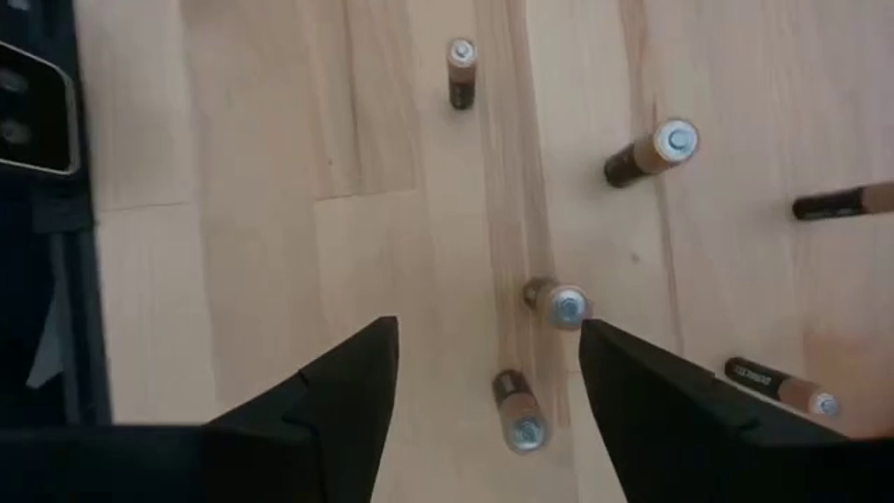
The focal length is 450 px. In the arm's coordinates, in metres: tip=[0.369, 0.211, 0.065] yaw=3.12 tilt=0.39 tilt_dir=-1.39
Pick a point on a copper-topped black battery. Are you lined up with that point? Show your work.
Copper-topped black battery: pixel (868, 200)
Where the gripper would land: (493, 306)
Gap right in the image ~ 0.121 m
Gap up in the image ~ 0.037 m
Image right, in the arm's axes = (cos(yaw), sin(yaw)) = (cos(3.12), sin(3.12)) = (-1.000, 0.022)
Image up, in the arm's axes = (-sin(yaw), cos(yaw)) = (-0.022, -1.000)
Move = gap right * image right + gap up * image up = 0.121 * (-1.000, 0.022) + 0.037 * (-0.022, -1.000) = (-0.122, -0.034) m
New position = tip + move = (0.369, 0.211) + (-0.122, -0.034) = (0.247, 0.177) m
Distance to move = sqrt((-0.122)**2 + (-0.034)**2) = 0.127 m
Lined up (within 0.02 m)? 0.127 >= 0.02, so no
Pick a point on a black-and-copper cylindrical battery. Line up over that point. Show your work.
Black-and-copper cylindrical battery: pixel (660, 151)
Where the gripper would land: (493, 306)
Gap right in the image ~ 0.047 m
Gap up in the image ~ 0.048 m
Image right, in the arm's axes = (cos(yaw), sin(yaw)) = (cos(3.12), sin(3.12)) = (-1.000, 0.022)
Image up, in the arm's axes = (-sin(yaw), cos(yaw)) = (-0.022, -1.000)
Move = gap right * image right + gap up * image up = 0.047 * (-1.000, 0.022) + 0.048 * (-0.022, -1.000) = (-0.048, -0.047) m
New position = tip + move = (0.369, 0.211) + (-0.048, -0.047) = (0.321, 0.164) m
Distance to move = sqrt((-0.048)**2 + (-0.047)**2) = 0.067 m
Lined up already (within 0.02 m)? 0.067 >= 0.02, so no
